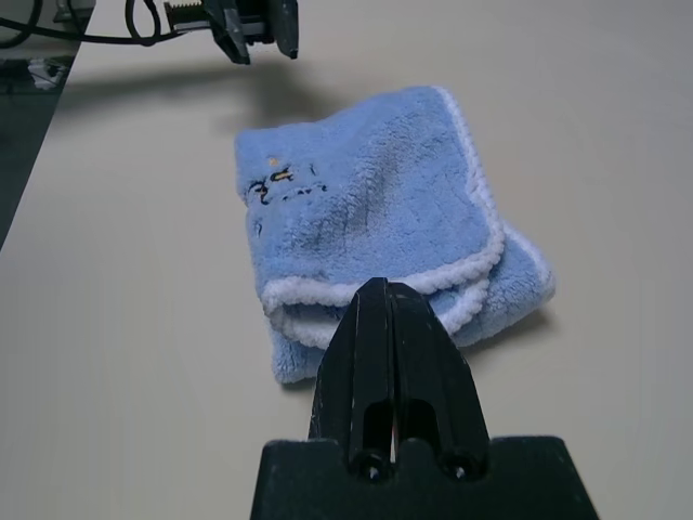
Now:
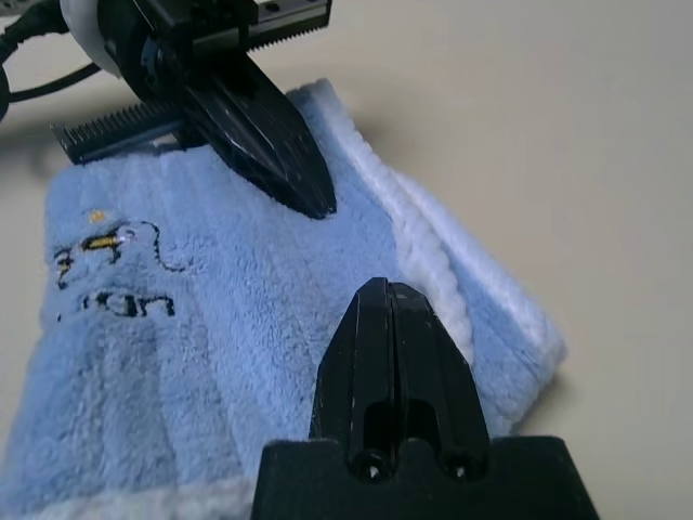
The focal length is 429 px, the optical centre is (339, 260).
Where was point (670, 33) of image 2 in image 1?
[670, 102]
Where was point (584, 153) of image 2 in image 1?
[568, 177]
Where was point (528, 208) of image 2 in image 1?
[516, 205]
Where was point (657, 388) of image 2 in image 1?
[569, 316]
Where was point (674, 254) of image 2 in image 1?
[610, 249]
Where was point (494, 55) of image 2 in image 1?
[521, 100]
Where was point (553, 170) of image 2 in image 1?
[542, 185]
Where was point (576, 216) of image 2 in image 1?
[549, 215]
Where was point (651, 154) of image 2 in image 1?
[619, 186]
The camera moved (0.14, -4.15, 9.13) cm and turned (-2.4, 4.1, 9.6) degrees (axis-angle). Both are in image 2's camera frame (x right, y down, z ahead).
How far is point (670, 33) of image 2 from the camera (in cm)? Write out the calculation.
Match in image 1: (670, 102)
Lens distortion: small
Corrected for the turn = (670, 102) rotated by (2.4, -4.1, -9.6) degrees = (598, 40)
Shift in x = 598 - 670 = -72 px
Pixels from centre = 598 - 339 = 259 px
Depth = (focal length × move right - pixels from centre × move ahead) / shift = (429 × 0.14 - 259 × 9.13) / (-72) = (60.06 - 2364.67) / (-72) = -2304.61 / (-72) = 32.0 cm
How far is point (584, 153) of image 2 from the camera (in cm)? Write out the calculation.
Match in image 1: (568, 177)
Lens distortion: small
Corrected for the turn = (568, 177) rotated by (2.4, -4.1, -9.6) degrees = (514, 128)
Shift in x = 514 - 584 = -70 px
Pixels from centre = 514 - 339 = 175 px
Depth = (focal length × move right - pixels from centre × move ahead) / shift = (429 × 0.14 - 175 × 9.13) / (-70) = (60.06 - 1597.75) / (-70) = -1537.69 / (-70) = 22.0 cm
